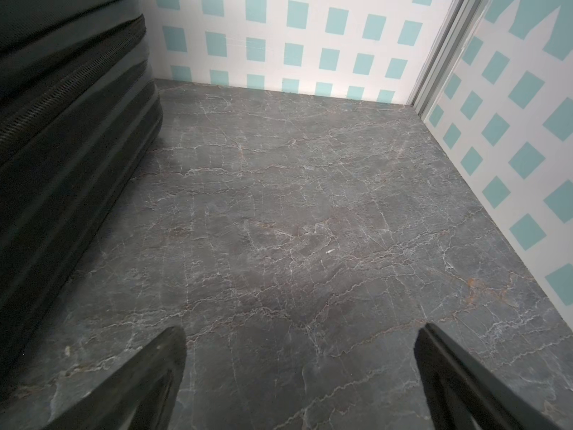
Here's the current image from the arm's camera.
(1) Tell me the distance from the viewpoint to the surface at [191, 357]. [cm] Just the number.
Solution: 15.7
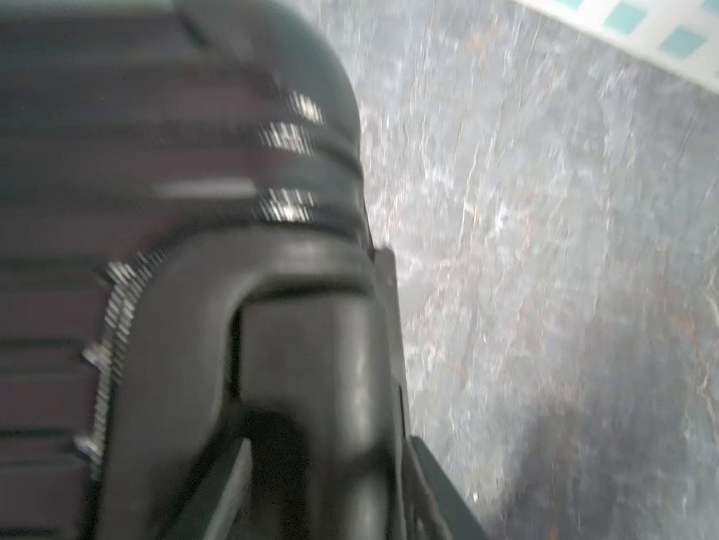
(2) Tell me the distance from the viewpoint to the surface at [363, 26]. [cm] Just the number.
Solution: 37.0
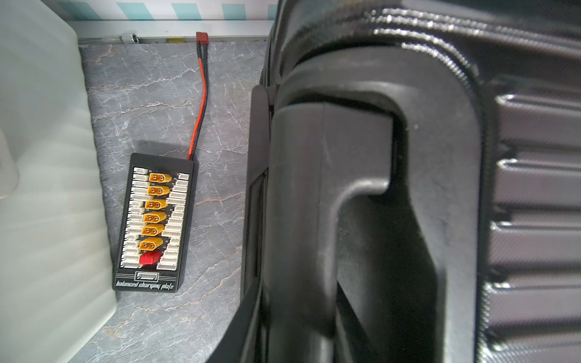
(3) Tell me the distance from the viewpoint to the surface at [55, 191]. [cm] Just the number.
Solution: 16.6
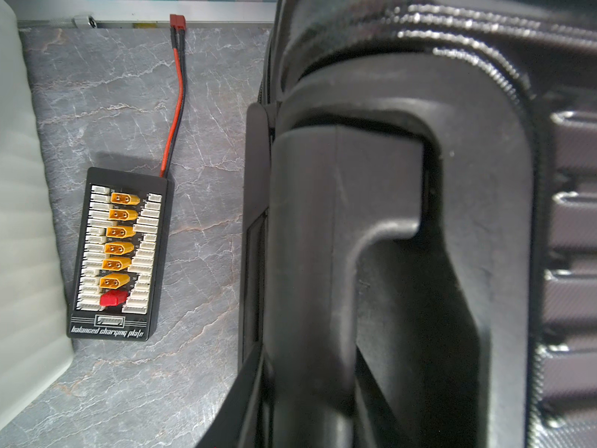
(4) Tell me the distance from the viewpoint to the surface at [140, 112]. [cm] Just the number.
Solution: 23.7
